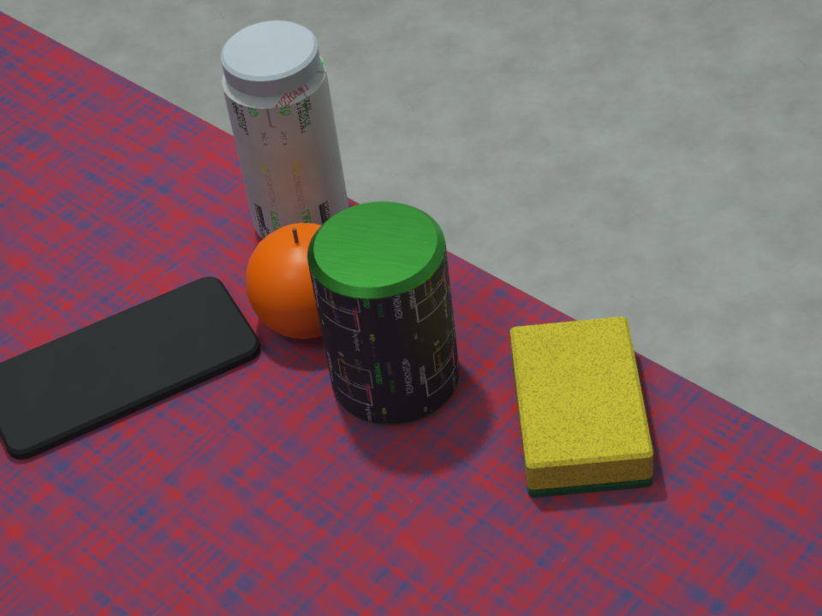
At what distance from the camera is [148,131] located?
1.12 m

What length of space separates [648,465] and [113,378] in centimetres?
31.7

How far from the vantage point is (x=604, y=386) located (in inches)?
34.62

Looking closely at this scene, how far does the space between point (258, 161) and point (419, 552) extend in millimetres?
263

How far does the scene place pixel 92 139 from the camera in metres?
1.12

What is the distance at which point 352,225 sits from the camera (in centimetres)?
86.7

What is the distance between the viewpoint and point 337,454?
2.953 feet

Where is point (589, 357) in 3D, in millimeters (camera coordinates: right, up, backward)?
(99, -27, -895)

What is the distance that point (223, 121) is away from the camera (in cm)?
214.2

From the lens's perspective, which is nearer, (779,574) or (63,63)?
(779,574)

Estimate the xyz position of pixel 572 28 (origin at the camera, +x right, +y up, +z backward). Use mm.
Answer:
(221, 383, -2211)

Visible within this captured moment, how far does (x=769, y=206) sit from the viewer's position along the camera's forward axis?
1931 millimetres

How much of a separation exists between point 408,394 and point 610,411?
0.366 feet

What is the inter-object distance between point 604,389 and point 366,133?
1.26 m

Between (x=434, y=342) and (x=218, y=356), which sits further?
(x=218, y=356)

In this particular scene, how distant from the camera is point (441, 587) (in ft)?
2.73

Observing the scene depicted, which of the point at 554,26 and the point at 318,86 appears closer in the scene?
the point at 318,86
